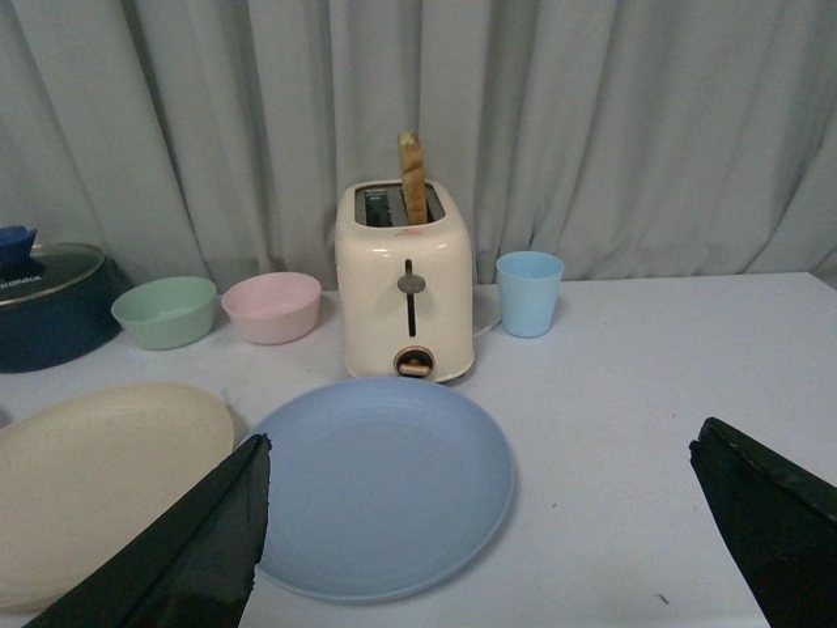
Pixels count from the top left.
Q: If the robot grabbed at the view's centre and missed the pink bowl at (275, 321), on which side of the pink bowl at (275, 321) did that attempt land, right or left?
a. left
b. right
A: b.
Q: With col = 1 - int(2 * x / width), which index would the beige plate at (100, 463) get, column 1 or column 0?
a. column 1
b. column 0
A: a.
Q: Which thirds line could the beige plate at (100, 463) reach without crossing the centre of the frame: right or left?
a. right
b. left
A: b.
